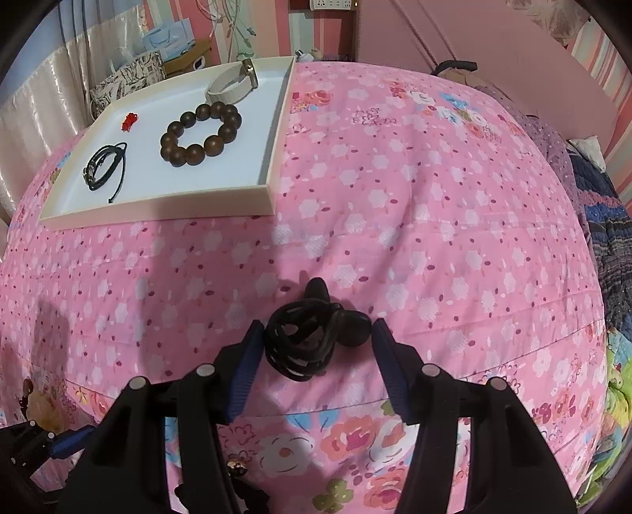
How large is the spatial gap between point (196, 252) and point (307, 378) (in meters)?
0.118

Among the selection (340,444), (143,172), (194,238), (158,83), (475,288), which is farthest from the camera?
(158,83)

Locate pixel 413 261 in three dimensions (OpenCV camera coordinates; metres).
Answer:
(0.066, 0.001, 0.157)

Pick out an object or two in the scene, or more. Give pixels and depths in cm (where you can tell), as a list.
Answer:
- black cord necklace (103,168)
- white watch (233,82)
- red charm (128,120): 23.3 cm
- brown bead bracelet (201,132)
- white tray (157,203): 15.3 cm

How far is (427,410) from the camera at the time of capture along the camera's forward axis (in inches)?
2.20

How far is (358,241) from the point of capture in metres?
0.166

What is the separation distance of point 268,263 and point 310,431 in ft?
0.368

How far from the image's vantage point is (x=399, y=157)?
0.192 m

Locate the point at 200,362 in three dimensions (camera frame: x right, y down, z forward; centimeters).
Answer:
(-7.5, 6.6, 13.5)

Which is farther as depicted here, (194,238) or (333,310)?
(194,238)

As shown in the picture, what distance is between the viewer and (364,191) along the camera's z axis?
0.594ft

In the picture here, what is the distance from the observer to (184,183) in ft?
0.625

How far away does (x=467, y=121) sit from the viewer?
0.225m

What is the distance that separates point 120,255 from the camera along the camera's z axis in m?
0.165

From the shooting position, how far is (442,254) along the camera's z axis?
6.29 inches

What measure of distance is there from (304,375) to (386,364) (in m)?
0.050

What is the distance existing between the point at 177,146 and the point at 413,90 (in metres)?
0.285

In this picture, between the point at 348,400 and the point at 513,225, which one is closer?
the point at 348,400
